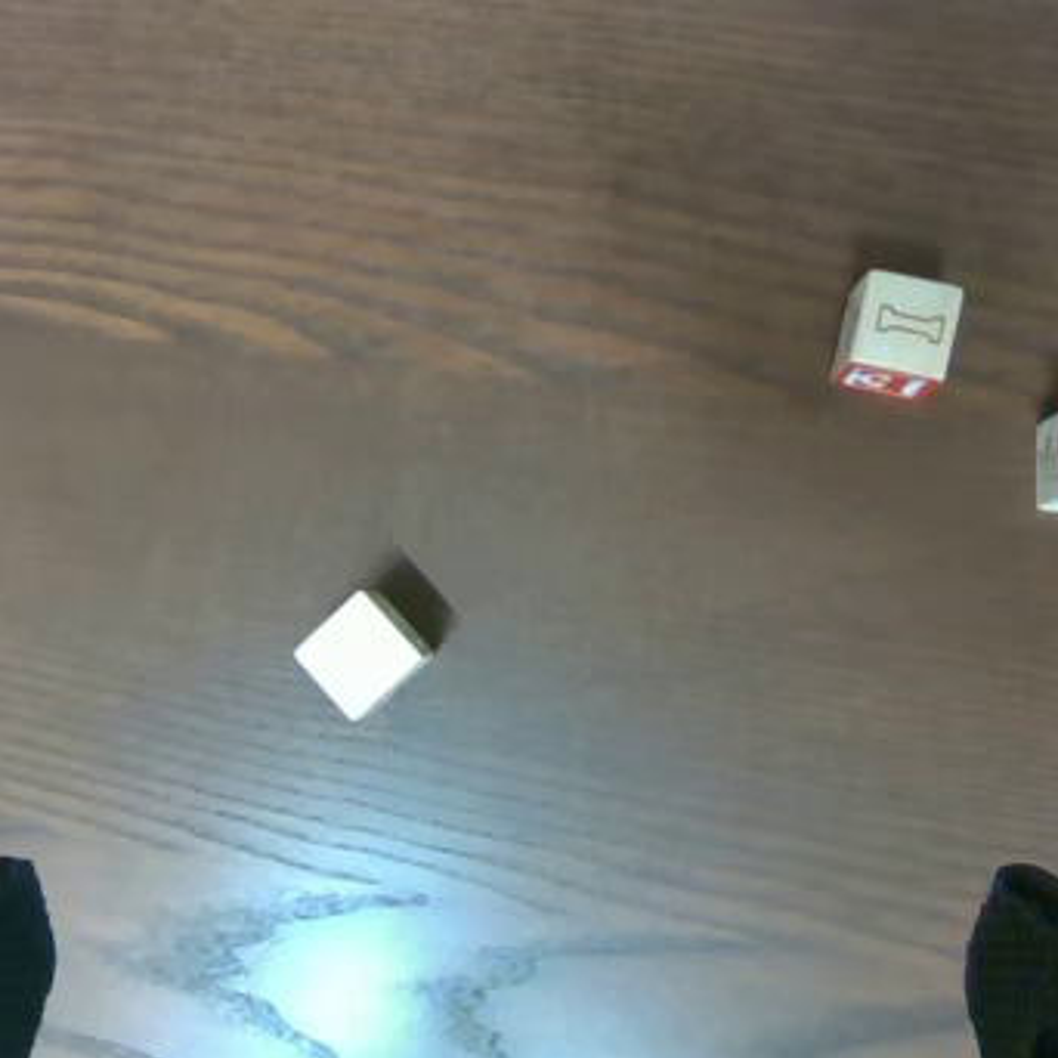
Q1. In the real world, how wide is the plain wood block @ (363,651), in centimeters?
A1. approx. 3.3 centimeters

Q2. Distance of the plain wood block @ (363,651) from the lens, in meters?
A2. approx. 0.319 meters

